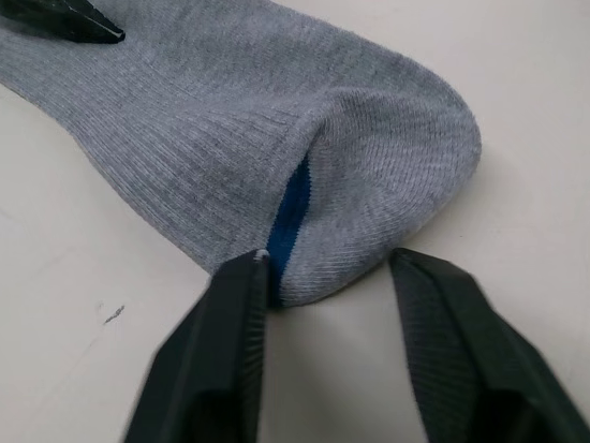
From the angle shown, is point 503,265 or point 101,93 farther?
point 101,93

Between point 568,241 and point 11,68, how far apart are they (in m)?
0.19

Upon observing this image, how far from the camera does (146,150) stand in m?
0.11

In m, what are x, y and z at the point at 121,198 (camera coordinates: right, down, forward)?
(-0.051, -0.006, 0.122)

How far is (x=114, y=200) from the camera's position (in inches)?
4.81

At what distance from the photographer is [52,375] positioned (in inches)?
4.02

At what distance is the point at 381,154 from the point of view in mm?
103

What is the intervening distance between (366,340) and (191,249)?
47 mm

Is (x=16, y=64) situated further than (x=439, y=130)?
Yes

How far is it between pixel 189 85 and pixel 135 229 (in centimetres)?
4.8

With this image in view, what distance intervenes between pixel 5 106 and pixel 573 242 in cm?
18.7

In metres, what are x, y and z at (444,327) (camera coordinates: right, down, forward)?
(0.025, 0.018, 0.069)

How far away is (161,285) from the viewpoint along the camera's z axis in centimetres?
10.9

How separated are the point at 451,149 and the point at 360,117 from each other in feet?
0.08

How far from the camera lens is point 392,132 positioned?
0.342 feet

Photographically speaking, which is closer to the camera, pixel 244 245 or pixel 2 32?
pixel 244 245

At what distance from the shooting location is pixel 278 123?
10.4 cm

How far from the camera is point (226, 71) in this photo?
0.13 m

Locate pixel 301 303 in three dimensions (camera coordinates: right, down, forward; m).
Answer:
(0.001, 0.019, 0.096)

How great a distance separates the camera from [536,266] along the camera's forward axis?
10.0 cm

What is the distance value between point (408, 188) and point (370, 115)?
22 millimetres
